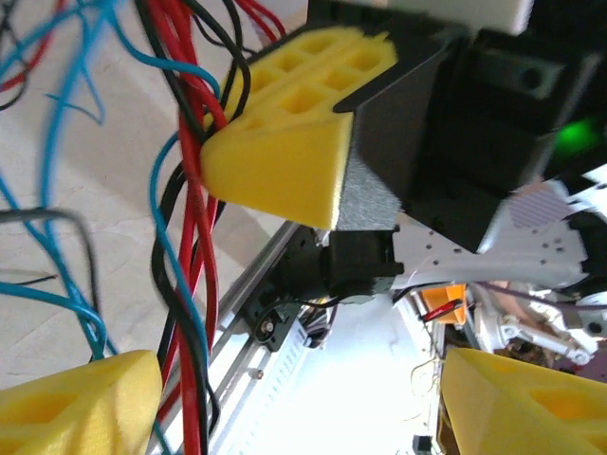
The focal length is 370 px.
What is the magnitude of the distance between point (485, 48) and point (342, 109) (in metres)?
0.06

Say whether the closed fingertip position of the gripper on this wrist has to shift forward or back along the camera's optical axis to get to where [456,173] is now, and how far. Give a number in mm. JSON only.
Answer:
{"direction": "forward", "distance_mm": 31}

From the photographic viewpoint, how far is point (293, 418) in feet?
1.44

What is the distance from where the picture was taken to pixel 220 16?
50.7 cm

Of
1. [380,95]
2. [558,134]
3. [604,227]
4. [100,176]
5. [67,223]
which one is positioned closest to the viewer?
[380,95]

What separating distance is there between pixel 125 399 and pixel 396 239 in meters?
0.36

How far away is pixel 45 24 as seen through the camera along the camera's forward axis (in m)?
0.30

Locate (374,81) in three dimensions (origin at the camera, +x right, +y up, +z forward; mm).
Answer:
(19, 37, 92)

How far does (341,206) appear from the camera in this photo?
100 mm

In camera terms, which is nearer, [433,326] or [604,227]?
[604,227]

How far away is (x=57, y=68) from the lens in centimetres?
30.1

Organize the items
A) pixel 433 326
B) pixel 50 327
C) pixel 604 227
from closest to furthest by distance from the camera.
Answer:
1. pixel 50 327
2. pixel 604 227
3. pixel 433 326

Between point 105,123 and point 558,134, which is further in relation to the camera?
point 105,123

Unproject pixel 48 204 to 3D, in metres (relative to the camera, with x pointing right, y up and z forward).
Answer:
(-0.184, 0.018, 0.272)

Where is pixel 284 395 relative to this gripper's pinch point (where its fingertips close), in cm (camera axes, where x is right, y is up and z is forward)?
(-1.7, -16.0, 34.1)

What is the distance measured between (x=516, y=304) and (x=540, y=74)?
4.592 ft

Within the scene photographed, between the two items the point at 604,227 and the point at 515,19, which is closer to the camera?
the point at 515,19

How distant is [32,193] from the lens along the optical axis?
26.5 cm

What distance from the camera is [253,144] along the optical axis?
0.09m

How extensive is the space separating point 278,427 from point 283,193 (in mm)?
394

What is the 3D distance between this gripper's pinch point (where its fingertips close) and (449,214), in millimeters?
75

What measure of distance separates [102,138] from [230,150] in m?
0.28

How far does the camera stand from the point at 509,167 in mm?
112

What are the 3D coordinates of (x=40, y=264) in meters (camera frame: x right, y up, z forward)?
(-0.181, -0.025, 0.258)

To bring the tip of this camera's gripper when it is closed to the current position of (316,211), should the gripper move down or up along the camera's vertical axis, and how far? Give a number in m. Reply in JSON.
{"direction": "up", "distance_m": 0.040}

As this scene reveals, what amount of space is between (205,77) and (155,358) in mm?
68

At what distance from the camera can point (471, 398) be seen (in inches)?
3.08
